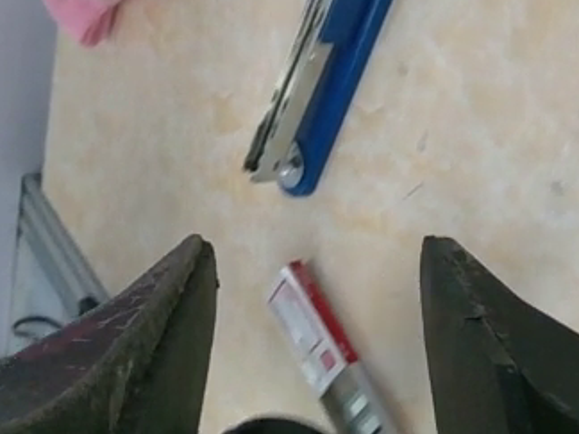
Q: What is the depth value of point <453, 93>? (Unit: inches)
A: 13.8
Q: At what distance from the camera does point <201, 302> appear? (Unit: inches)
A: 5.2
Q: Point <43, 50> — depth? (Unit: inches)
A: 32.0
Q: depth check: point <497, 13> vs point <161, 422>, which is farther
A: point <497, 13>
